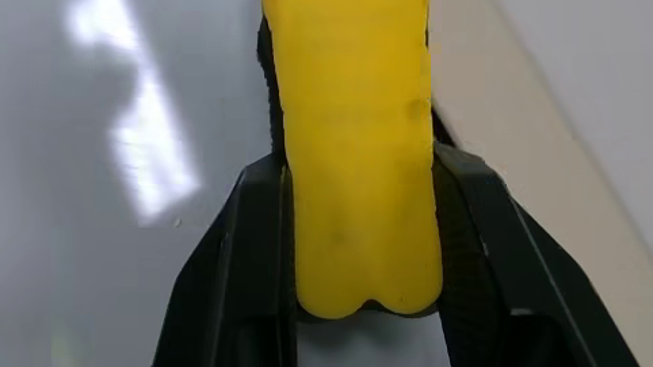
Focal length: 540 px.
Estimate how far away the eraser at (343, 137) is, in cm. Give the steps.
Physical span ≈ 2.6 cm
Opposite edges: (284, 140), (432, 133)
Apparent span = √((432 - 284)² + (140 - 133)²) = 148 px
Depth = focal length × physical span / apparent span = 540 × 2.6 / 148 = 9.5 cm
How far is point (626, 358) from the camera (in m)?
0.061
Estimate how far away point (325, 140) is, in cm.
9.0
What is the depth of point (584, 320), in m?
0.063
